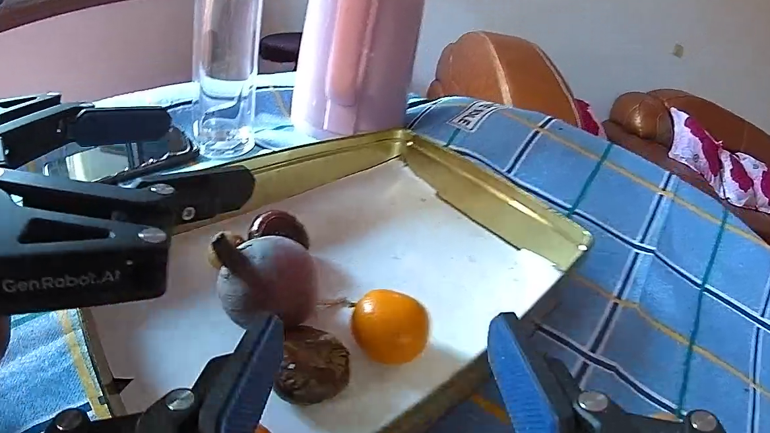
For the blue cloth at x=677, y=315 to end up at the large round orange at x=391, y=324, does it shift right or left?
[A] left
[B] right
A
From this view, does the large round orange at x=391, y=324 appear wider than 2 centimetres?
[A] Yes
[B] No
A
